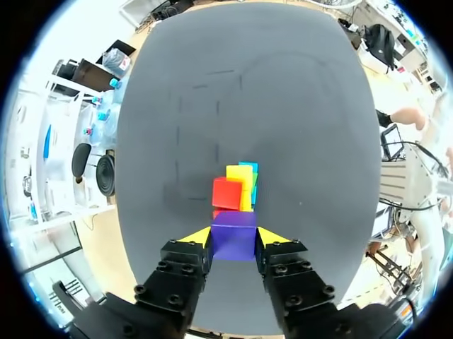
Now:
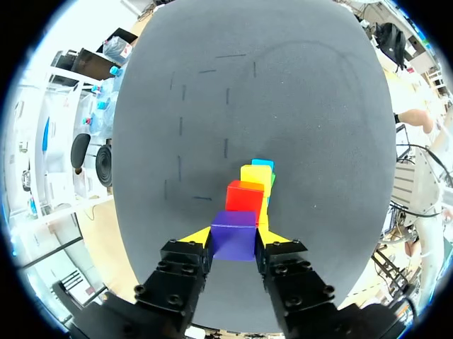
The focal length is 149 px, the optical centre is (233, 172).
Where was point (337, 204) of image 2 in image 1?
[324, 201]
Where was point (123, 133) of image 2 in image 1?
[125, 142]
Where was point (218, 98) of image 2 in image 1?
[210, 109]
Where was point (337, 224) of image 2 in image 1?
[327, 220]
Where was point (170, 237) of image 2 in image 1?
[169, 238]
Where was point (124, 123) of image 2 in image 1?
[126, 133]
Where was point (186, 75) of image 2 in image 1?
[182, 89]
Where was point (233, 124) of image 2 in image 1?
[224, 132]
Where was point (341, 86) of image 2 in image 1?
[322, 91]
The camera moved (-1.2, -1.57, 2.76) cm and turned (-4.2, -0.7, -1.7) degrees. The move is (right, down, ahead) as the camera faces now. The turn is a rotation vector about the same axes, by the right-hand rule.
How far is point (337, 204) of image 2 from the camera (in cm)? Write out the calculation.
Match in image 1: (324, 201)
Lens distortion: too large to triangulate
Estimated depth ≈ 21.7 cm
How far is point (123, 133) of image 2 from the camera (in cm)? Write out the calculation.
Match in image 1: (125, 142)
Lens distortion: too large to triangulate
Estimated depth ≈ 27.0 cm
